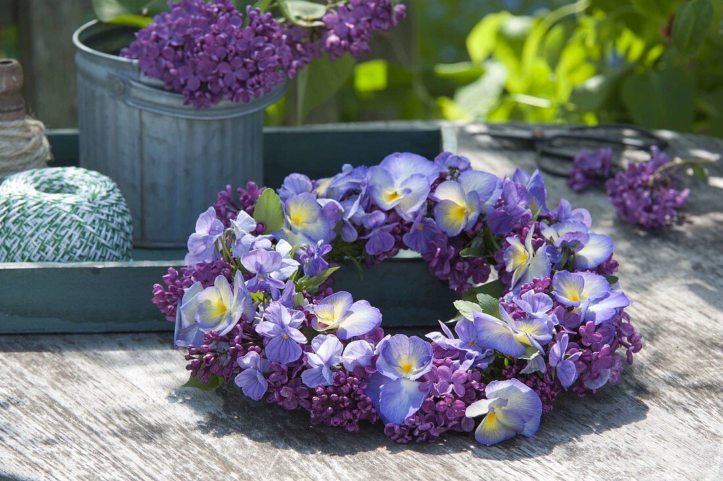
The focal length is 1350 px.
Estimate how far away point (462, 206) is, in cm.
84.2
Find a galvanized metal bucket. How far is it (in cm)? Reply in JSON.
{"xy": [160, 139], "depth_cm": 97.1}
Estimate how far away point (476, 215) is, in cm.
83.7
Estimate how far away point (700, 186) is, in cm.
116.4
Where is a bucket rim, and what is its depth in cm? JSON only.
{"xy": [163, 93], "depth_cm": 94.4}
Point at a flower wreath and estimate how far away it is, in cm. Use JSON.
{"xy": [345, 341], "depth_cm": 78.0}
